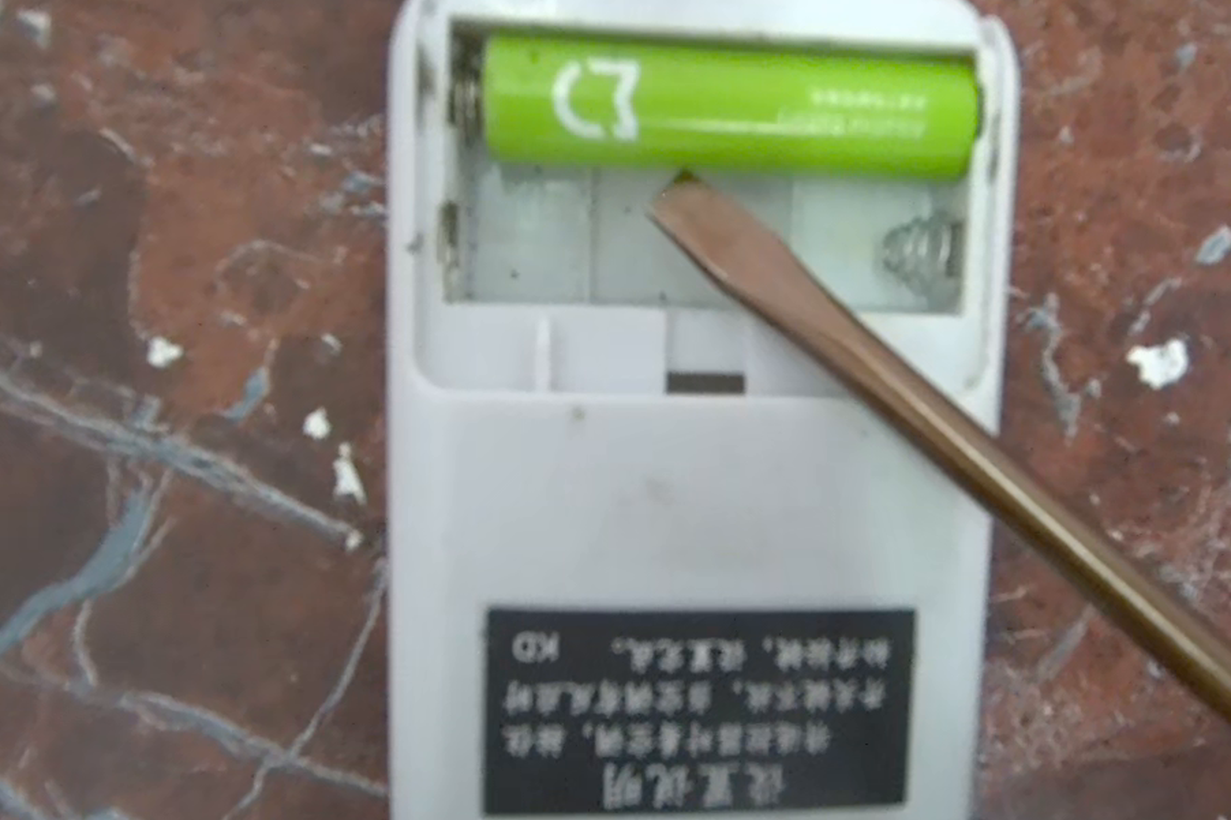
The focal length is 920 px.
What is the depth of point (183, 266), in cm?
8.8
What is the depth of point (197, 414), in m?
0.090
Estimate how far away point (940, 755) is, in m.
0.079
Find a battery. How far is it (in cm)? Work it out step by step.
Position in the image: (582, 100)
Opposite edges: (481, 95), (979, 121)
Size in pixels = √((979 - 481)² + (121 - 95)²) = 499 px
Physical size ≈ 4.0 cm
Depth = focal length × physical size / size in pixels = 920 × 4.0 / 499 = 7.4 cm
